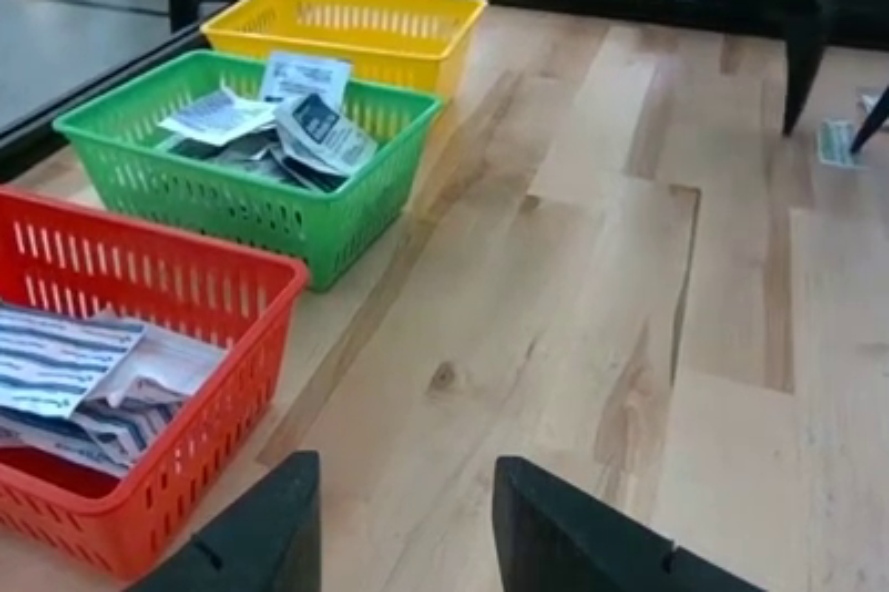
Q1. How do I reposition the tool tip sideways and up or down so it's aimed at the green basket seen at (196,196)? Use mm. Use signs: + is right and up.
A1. -80, 14

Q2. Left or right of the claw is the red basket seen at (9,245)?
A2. left

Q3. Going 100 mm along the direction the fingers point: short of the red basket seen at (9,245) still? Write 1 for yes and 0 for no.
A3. 1

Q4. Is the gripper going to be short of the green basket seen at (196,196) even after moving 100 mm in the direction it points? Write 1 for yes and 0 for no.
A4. 1

